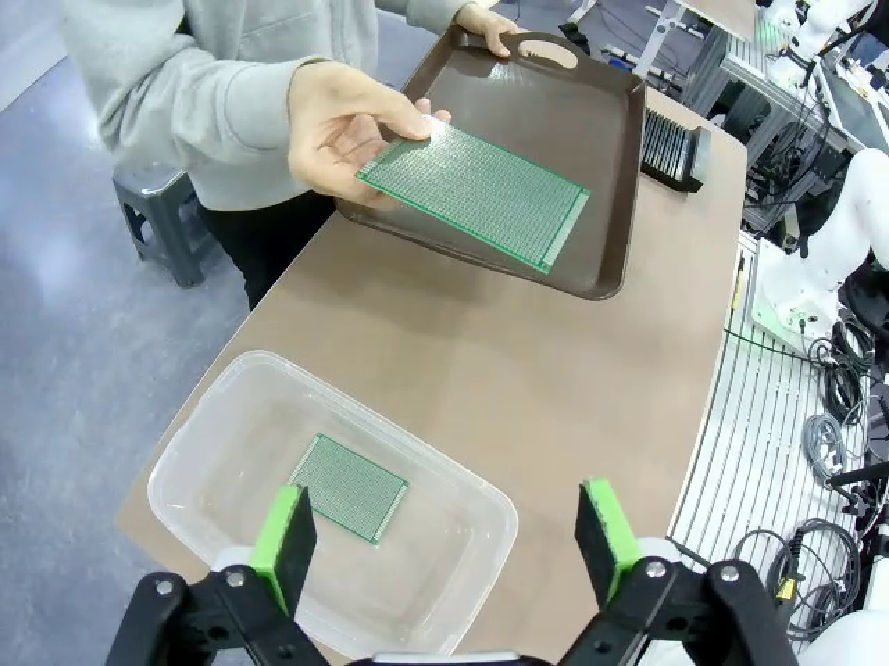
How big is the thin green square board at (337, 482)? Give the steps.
Physical size ≈ 11.7 cm
Edge pixels: (301, 462), (393, 514)
Size in pixels = sqrt((393 - 301)^2 + (514 - 462)^2) = 106 px
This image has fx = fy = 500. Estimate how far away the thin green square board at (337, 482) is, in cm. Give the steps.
Depth = focal length * physical size / size in pixels = 500 * 11.7 / 106 = 55.2 cm
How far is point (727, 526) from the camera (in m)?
0.705
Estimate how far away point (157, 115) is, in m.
0.393
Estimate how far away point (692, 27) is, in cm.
292.3
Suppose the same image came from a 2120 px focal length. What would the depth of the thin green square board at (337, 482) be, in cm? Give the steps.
Depth = focal length * physical size / size in pixels = 2120 * 11.7 / 106 = 234.0 cm
